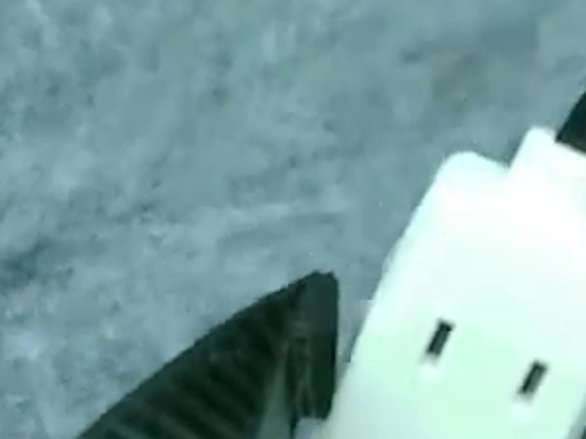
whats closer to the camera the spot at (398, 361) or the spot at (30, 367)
the spot at (398, 361)
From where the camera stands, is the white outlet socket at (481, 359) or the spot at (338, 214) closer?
the white outlet socket at (481, 359)
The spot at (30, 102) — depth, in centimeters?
15.4 cm
